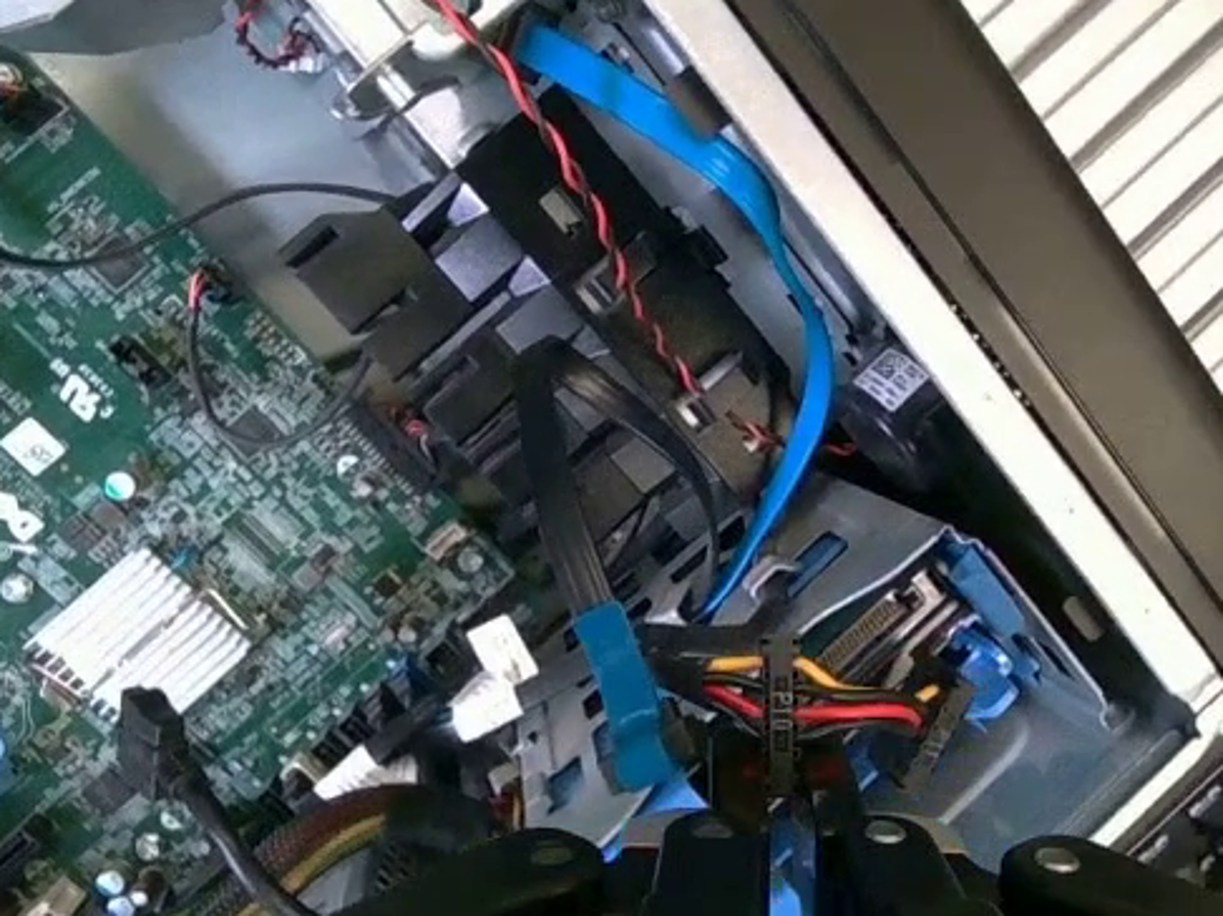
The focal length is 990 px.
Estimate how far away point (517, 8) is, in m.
0.163
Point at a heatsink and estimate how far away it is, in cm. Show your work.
Pixel: (139, 632)
Edge pixels: (74, 703), (202, 594)
Size in pixels = sqrt((202 - 74)^2 + (703 - 594)^2) = 168 px
Physical size: about 4.9 cm
Distance = focal length * physical size / size in pixels = 990 * 4.9 / 168 = 28.9 cm
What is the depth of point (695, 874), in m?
0.097
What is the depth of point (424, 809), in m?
0.256
